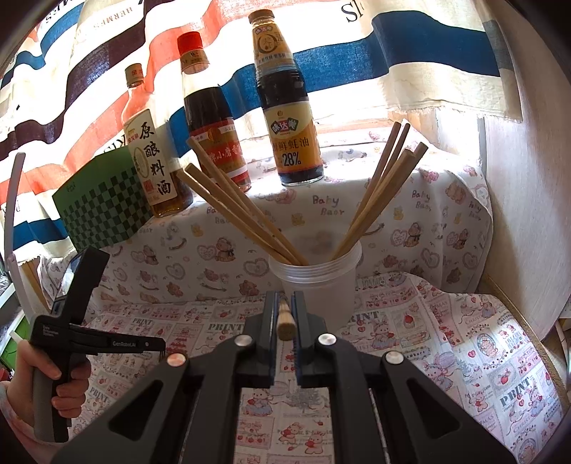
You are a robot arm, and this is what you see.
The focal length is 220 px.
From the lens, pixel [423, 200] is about 0.241 m away.
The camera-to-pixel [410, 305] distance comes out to 0.228 m.
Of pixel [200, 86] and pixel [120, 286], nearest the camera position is pixel [200, 86].
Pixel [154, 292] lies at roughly 0.337 m from the camera.
